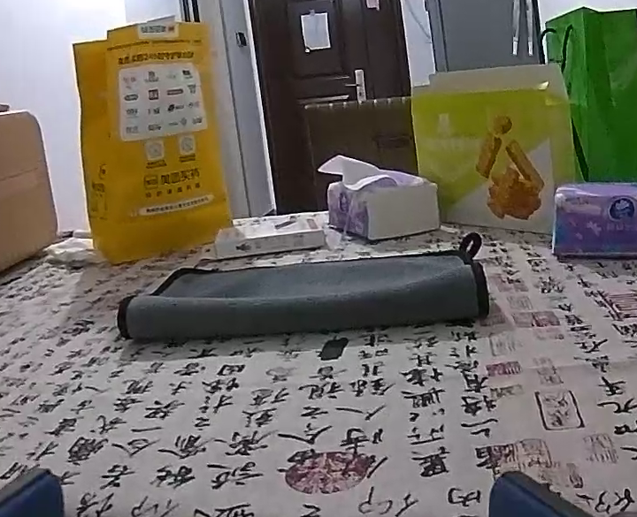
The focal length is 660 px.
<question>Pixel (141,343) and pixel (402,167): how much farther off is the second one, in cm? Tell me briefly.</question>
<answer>by 103cm</answer>
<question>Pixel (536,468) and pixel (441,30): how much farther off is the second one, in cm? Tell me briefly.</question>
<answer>by 296cm</answer>
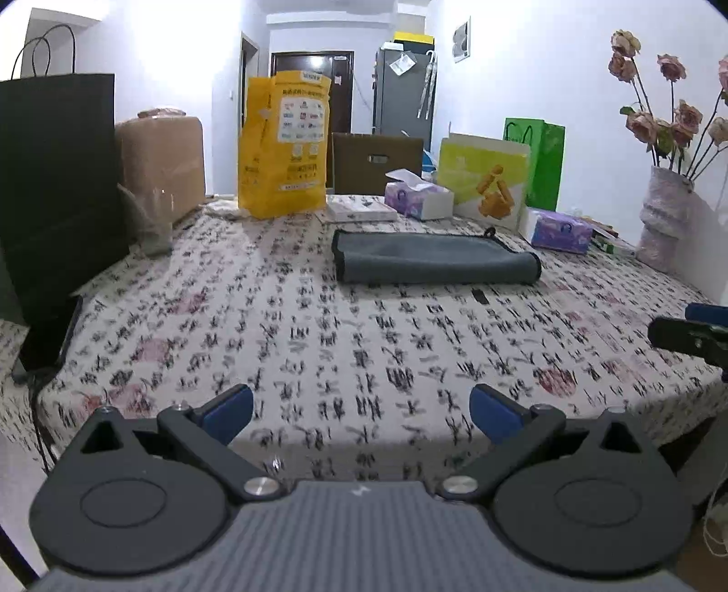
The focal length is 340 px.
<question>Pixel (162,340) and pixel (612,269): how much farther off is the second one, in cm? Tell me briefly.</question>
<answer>by 25cm</answer>
